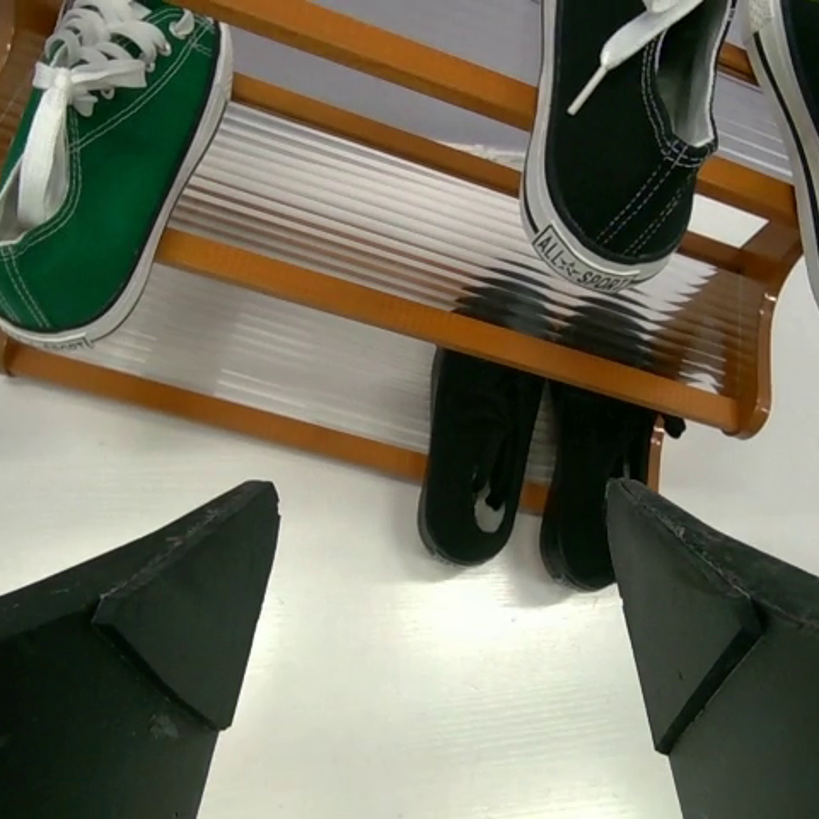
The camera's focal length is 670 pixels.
### Scanning the photo from the right edge inward, does the black shoe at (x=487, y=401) show up later than the black canvas sneaker at (x=623, y=137)?
yes

### If each object's y is its pixel distance from the top edge of the image, which is nearer zero, the black canvas sneaker at (x=623, y=137) or the black shoe?
the black canvas sneaker

### If an ultrasonic sensor beside the lens pinged both, which echo would return last: the black shoe or the black canvas sneaker at (x=623, y=137)?
the black shoe

### If this photo were rotated a quarter turn clockwise, would the black shoe end up above or below the black canvas sneaker at (x=623, y=137)?
above

